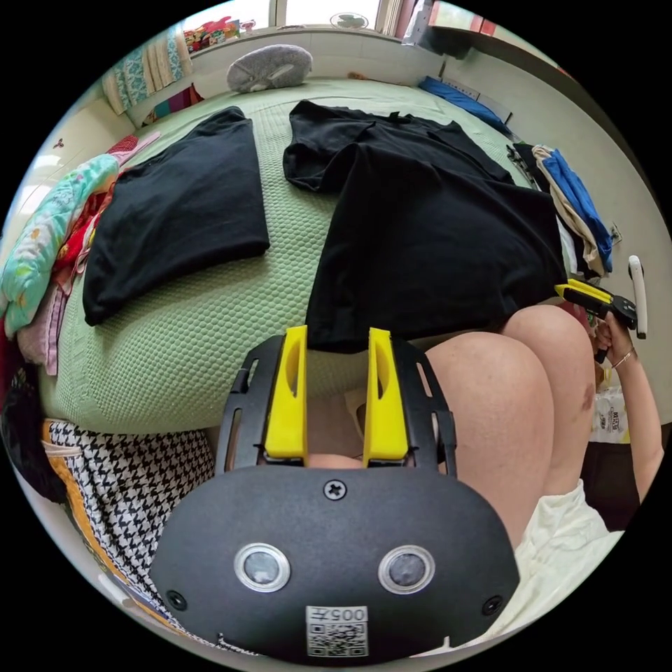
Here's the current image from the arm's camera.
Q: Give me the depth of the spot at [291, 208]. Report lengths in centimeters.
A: I'd estimate 24.0 centimeters.
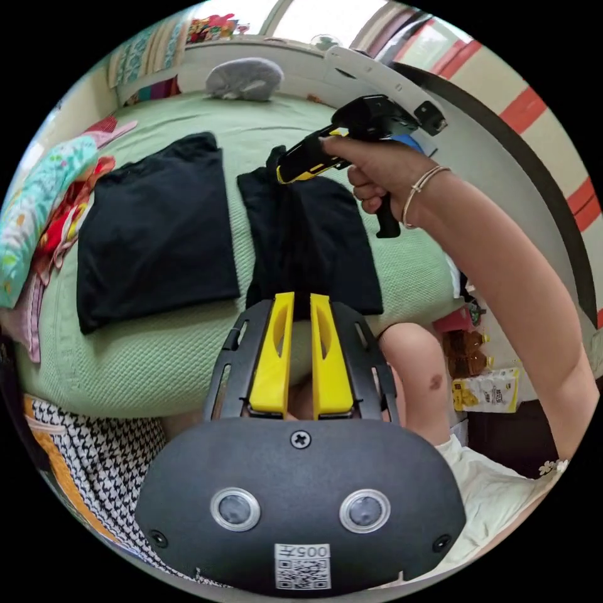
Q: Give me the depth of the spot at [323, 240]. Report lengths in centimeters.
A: I'd estimate 39.1 centimeters.
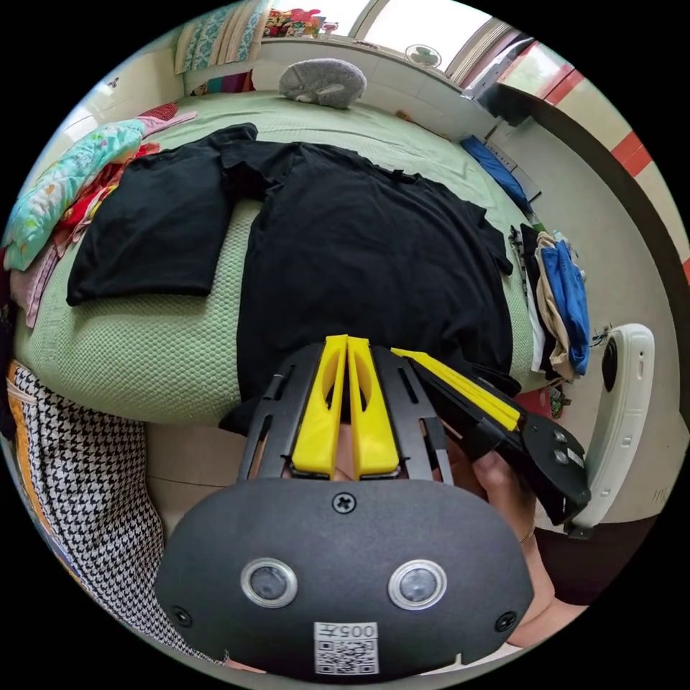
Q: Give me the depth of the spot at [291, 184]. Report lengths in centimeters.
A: I'd estimate 32.2 centimeters.
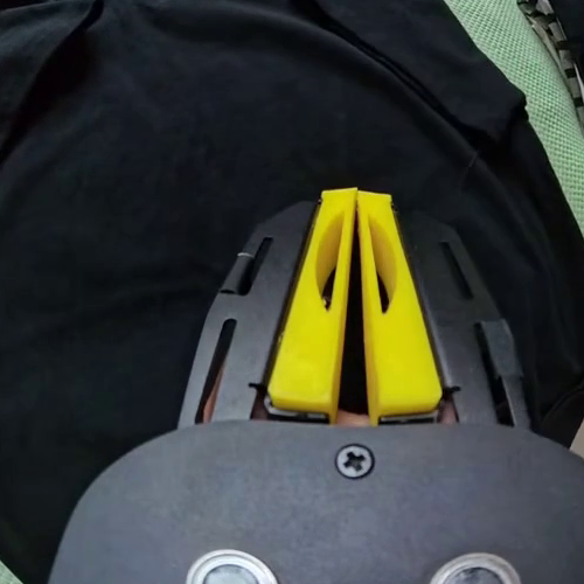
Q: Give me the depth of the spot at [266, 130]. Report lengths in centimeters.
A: I'd estimate 19.7 centimeters.
